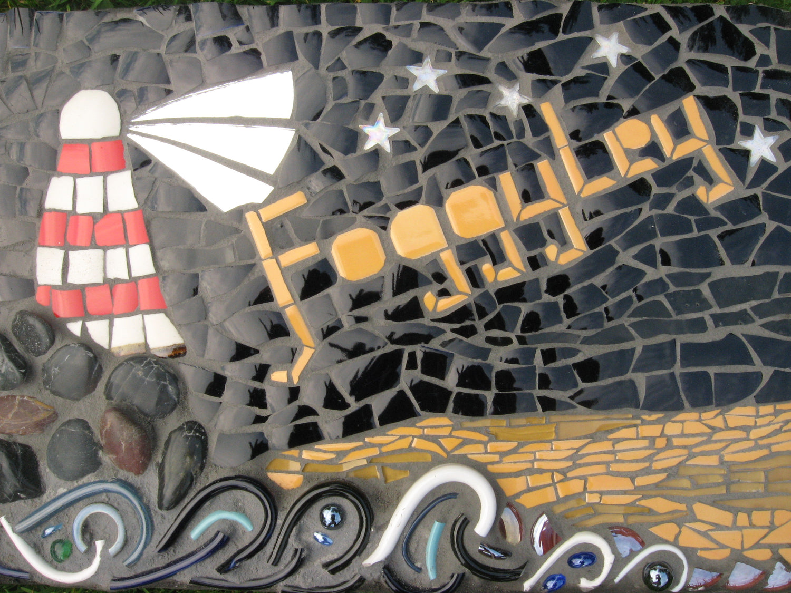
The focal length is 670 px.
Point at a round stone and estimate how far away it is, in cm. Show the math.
Location: (181, 463)
Endpoints: (164, 510), (195, 421)
Span in the image = sqrt((195 - 164)^2 + (510 - 421)^2) = 94 px
Real span ≈ 6.0 cm
Distance = focal length * real span / span in the image = 670 * 6.0 / 94 = 42.8 cm
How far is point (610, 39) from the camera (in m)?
0.43
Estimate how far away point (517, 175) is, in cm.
42.4
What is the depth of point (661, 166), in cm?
42.5
